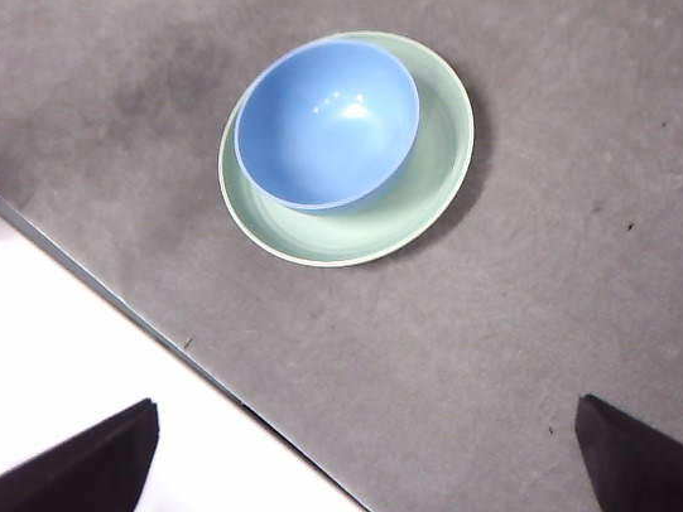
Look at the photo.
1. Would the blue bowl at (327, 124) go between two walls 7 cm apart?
nope
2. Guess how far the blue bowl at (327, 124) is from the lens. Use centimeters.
about 45.0 cm
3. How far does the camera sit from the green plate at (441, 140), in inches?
about 17.0 in
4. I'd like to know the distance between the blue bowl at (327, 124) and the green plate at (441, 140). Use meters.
about 0.091 m
